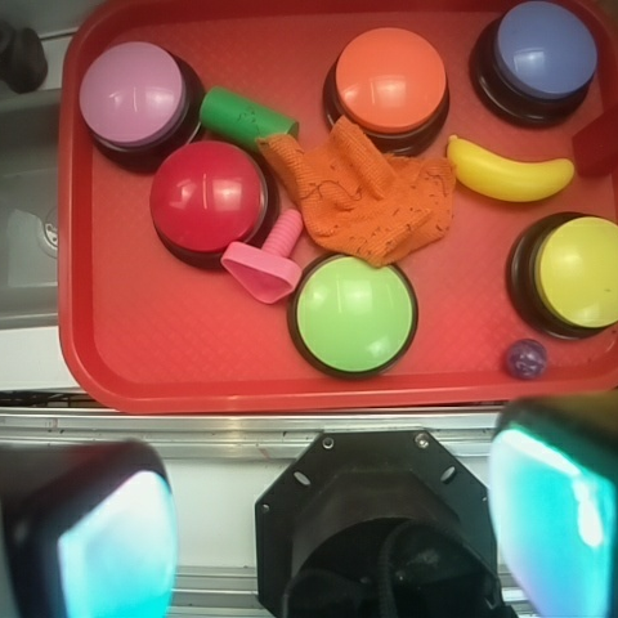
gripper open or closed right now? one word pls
Open

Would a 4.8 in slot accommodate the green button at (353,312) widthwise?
yes

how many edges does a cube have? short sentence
A cube has 12 edges.

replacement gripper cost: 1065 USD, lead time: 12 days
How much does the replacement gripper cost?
1065 USD

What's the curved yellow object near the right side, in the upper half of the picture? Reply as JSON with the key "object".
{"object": "toy banana"}

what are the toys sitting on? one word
Tray

